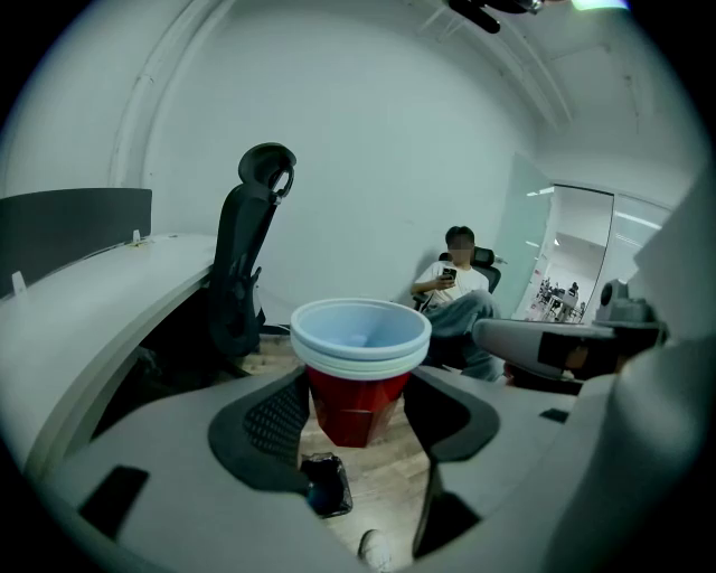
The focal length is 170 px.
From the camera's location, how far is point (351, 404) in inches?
2.66

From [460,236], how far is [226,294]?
1.337 m

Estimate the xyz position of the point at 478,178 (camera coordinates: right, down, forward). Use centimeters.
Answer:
(113.1, -101.2, 122.1)

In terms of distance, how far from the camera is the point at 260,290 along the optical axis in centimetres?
107.0

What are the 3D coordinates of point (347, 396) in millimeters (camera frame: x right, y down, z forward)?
(-4, 48, 66)

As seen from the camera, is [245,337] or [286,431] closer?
[286,431]

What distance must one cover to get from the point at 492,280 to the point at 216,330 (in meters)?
1.712

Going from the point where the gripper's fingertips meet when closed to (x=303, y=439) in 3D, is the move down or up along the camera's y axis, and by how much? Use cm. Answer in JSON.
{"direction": "down", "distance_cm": 67.8}

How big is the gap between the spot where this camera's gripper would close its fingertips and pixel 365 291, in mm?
1233

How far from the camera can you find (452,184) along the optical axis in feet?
3.884

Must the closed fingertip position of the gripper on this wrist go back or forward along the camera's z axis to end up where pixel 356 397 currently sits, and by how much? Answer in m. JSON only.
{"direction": "back", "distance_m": 0.044}

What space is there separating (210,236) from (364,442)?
1.144 m

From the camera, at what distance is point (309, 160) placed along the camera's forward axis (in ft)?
2.780

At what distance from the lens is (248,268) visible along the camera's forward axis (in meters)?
0.737

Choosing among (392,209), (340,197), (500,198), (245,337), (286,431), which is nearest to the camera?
(286,431)

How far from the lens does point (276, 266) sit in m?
1.047

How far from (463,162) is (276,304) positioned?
6.336ft

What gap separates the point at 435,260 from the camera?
55.65 inches

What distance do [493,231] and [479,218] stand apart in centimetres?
30.9

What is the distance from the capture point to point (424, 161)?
3.447 ft

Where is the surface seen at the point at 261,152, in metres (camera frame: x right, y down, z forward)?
(-0.282, -0.396, 0.382)

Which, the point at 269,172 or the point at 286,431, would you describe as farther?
the point at 269,172

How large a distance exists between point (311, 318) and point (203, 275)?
0.512 meters

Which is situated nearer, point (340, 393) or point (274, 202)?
point (340, 393)

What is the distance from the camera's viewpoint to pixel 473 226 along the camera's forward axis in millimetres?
1407

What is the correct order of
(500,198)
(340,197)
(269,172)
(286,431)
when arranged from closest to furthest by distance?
(286,431) → (269,172) → (340,197) → (500,198)

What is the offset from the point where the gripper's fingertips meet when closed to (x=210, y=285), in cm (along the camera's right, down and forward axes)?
(-44.8, -5.6, 30.7)
